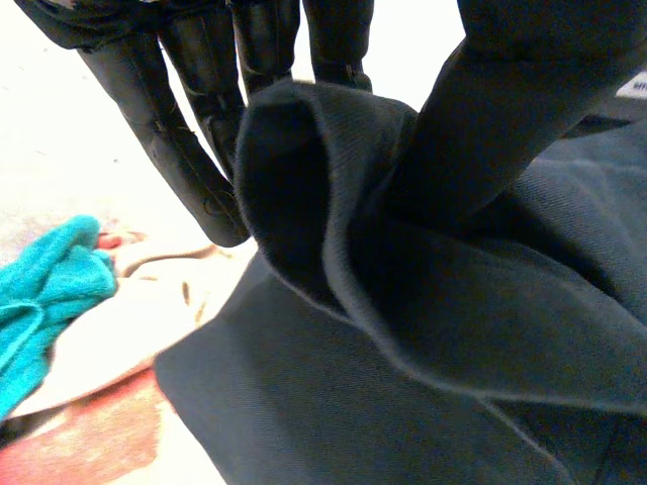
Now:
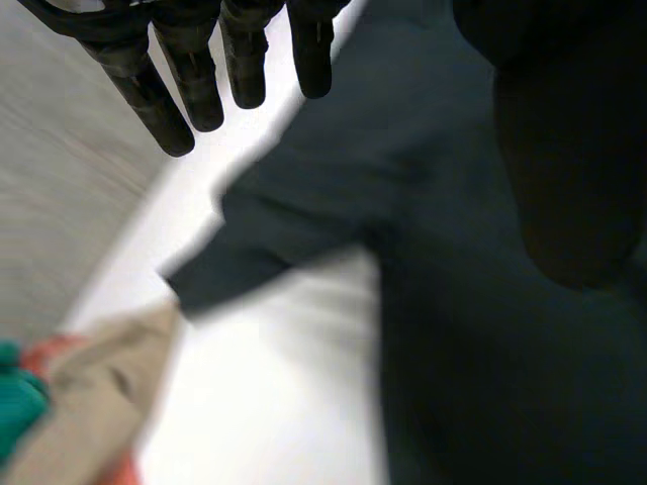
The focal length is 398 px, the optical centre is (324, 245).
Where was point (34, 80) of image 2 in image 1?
out of view
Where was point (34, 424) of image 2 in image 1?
[99, 300]
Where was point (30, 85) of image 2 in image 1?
out of view
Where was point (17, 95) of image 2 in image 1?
out of view
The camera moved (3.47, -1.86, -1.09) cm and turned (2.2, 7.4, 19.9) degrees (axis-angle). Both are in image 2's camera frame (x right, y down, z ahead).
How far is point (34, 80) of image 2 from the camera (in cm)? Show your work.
Match in image 1: out of view, so can't triangulate
Depth by eye ≈ 57.8 cm
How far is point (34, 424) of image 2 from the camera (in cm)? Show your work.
Match in image 1: (99, 300)
Lens distortion: small
Without the rotation = (99, 300) rotated by (-2.2, -7.4, -19.9) degrees = (63, 410)
Parallax in x = 63 - 34 = 29 px
Pixels from centre = 63 - 324 = -261 px
Depth = (focal length * move right - pixels from centre * move ahead) / parallax = (398 * 3.47 - (-261) * (-1.09)) / 29 = (1381.06 - 284.49) / 29 = 1096.57 / 29 = 37.8 cm
